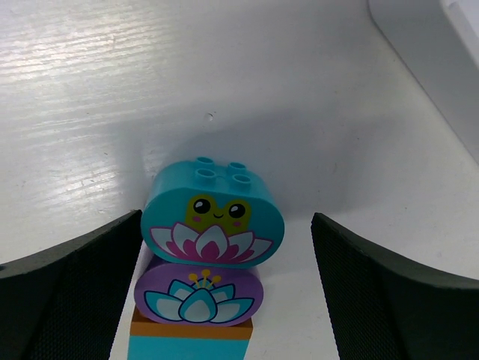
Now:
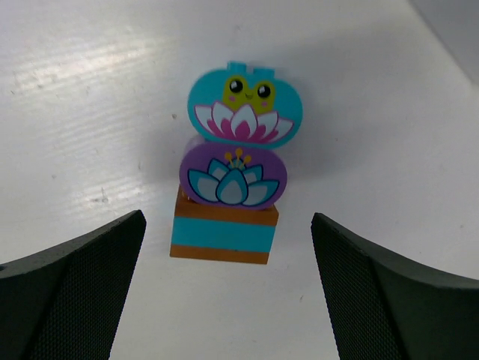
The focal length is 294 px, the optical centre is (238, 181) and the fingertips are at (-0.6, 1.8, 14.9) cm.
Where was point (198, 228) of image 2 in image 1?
[159, 346]
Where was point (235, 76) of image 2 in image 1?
[200, 196]
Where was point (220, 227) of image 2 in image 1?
[185, 344]
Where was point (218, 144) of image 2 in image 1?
[180, 265]
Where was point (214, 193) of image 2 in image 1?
[176, 312]
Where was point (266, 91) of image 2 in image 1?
[239, 209]
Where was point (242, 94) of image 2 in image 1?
[209, 214]
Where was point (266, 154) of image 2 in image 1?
[239, 274]
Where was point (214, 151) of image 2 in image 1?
[176, 272]
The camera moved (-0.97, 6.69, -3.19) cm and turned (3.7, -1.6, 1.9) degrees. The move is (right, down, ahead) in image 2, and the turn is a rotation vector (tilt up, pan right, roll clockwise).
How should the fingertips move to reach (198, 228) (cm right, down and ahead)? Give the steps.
Match in image 1: (159, 346)
Lens distortion: small
Corrected for the turn = (159, 346) rotated by (-3.7, 1.6, -1.9) degrees = (171, 373)
Shift in y = 373 - 228 = 145 px
Pixels from centre = 373 - 181 = 192 px
Depth = (focal length * move down - pixels from centre * move ahead) / shift = (294 * 6.69 - 192 * (-3.19)) / 145 = (1966.86 - (-612.48)) / 145 = 2579.34 / 145 = 17.8 cm
Right of the camera = (x - centre x) * depth / focal length = (198 - 238) * 17.8 / 294 = -2.4 cm
Down from the camera = (y - centre y) * depth / focal length = (228 - 181) * 17.8 / 294 = 2.8 cm
Offset = (right, down, depth) - fingertips = (-2.4, 2.8, 17.8) - (-0.6, 1.8, 14.9) = (-1.8, 1.0, 2.9) cm
Would closing now pinch that exact spot? no
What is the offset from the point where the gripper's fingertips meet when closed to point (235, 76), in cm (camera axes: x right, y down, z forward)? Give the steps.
Match in image 1: (200, 196)
Lens distortion: small
Corrected for the turn = (200, 196) rotated by (-3.7, 1.6, -1.9) degrees = (209, 216)
Shift in y = 216 - 76 = 140 px
Pixels from centre = 216 - 181 = 35 px
Depth = (focal length * move down - pixels from centre * move ahead) / shift = (294 * 6.69 - 35 * (-3.19)) / 140 = (1966.86 - (-111.65)) / 140 = 2078.51 / 140 = 14.8 cm
Right of the camera = (x - centre x) * depth / focal length = (235 - 238) * 14.8 / 294 = -0.2 cm
Down from the camera = (y - centre y) * depth / focal length = (76 - 181) * 14.8 / 294 = -5.3 cm
Offset = (right, down, depth) - fingertips = (-0.2, -5.3, 14.8) - (-0.6, 1.8, 14.9) = (0.4, -7.1, -0.1) cm
Would closing now pinch that exact spot? no
